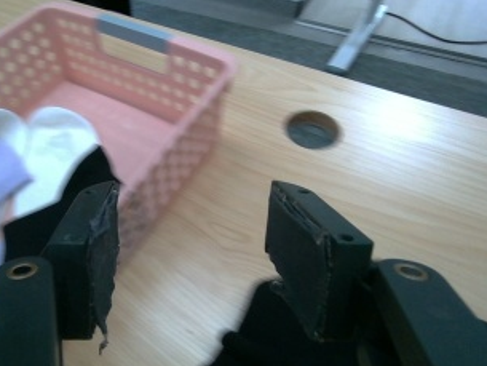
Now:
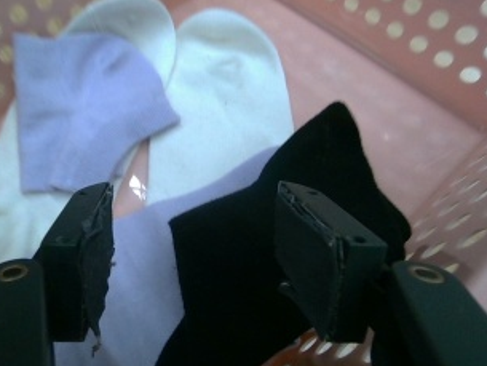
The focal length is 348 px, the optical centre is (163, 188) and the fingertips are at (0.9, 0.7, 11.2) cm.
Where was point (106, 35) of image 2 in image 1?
out of view
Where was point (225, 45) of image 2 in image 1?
[60, 126]
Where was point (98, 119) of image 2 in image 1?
out of view
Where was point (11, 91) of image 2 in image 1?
out of view
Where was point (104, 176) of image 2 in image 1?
out of view
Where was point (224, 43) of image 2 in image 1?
[58, 125]
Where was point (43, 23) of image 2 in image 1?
out of view
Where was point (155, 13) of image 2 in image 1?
[10, 117]
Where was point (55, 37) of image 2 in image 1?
out of view
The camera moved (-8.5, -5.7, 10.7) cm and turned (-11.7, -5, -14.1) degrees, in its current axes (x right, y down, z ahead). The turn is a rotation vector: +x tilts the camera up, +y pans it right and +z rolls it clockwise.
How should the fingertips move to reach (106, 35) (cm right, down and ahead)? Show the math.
Match in image 1: out of view, so can't triangulate
Depth by eye ~ 20.2 cm
Right of the camera = (x - centre x) * depth / focal length = (106 - 163) * 20.2 / 348 = -3.3 cm
Down from the camera = (y - centre y) * depth / focal length = (35 - 188) * 20.2 / 348 = -8.9 cm
From the fingertips = (right, down, depth) - fingertips = (-3.3, -8.9, 20.2) - (0.9, 0.7, 11.2) = (-4.2, -9.6, 9.0) cm
Is that point where the fingertips would close? no
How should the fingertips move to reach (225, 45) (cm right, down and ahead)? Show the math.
Match in image 1: (60, 126)
Lens distortion: small
With the camera's turn undone = (60, 126) rotated by (11.7, 5, 14.1) degrees = (114, 30)
Disparity in x = 114 - 225 = -111 px
Pixels from centre = 114 - 163 = -49 px
Depth = (focal length * move right - pixels from centre * move ahead) / disparity = (348 * (-8.5) - (-49) * 10.7) / (-111) = (-2958 - (-524.3)) / (-111) = -2433.7 / (-111) = 21.9 cm
Right of the camera = (x - centre x) * depth / focal length = (225 - 163) * 21.9 / 348 = 3.9 cm
Down from the camera = (y - centre y) * depth / focal length = (45 - 188) * 21.9 / 348 = -9.0 cm
From the fingertips = (right, down, depth) - fingertips = (3.9, -9.0, 21.9) - (0.9, 0.7, 11.2) = (3.0, -9.7, 10.7) cm
Is that point where the fingertips would close? no
